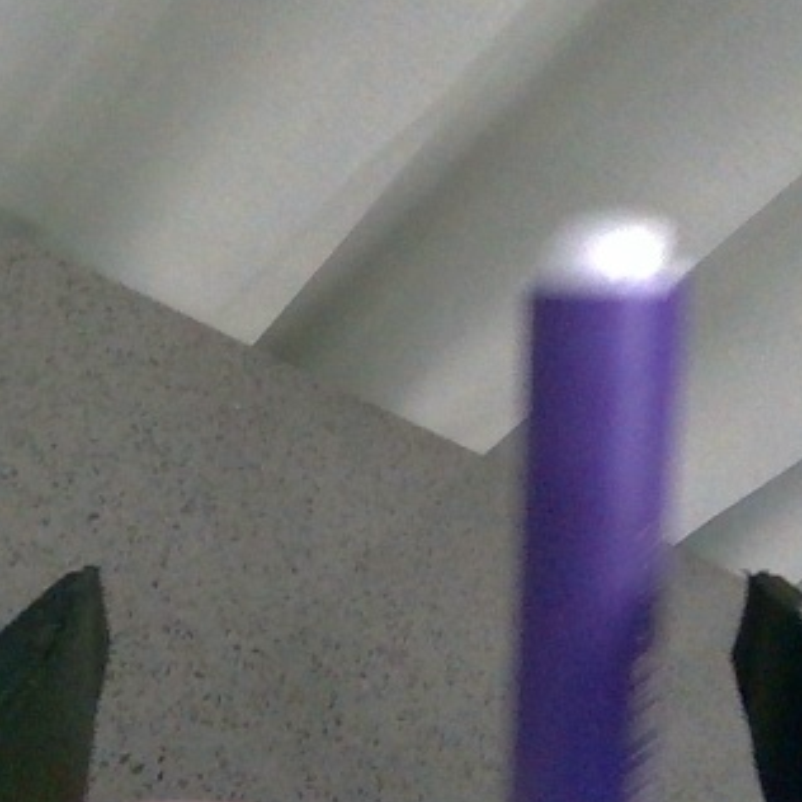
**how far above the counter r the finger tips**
around 15.7 cm

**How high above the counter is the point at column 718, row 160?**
around 17.8 cm

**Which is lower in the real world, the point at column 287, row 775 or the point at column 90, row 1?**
the point at column 287, row 775

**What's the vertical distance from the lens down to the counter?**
around 21.3 cm

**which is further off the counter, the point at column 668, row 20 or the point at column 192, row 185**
the point at column 668, row 20

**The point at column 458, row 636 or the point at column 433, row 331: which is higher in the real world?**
the point at column 433, row 331

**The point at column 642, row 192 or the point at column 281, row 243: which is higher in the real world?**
the point at column 642, row 192

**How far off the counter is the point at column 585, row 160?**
around 14.2 cm

